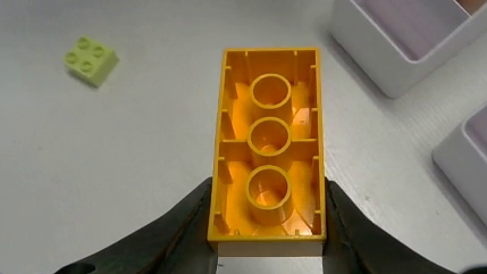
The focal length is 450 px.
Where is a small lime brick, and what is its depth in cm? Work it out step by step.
Position in the image: (90, 60)
Endpoints: (72, 47), (108, 73)
Span in pixels = sqrt((108 - 72)^2 + (73 - 47)^2) = 44 px
Actual span: about 3.6 cm
Distance from the camera = focal length * actual span / span in pixels = 450 * 3.6 / 44 = 36.8 cm
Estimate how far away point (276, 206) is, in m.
0.119
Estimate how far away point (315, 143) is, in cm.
13.3
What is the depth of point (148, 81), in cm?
39.1
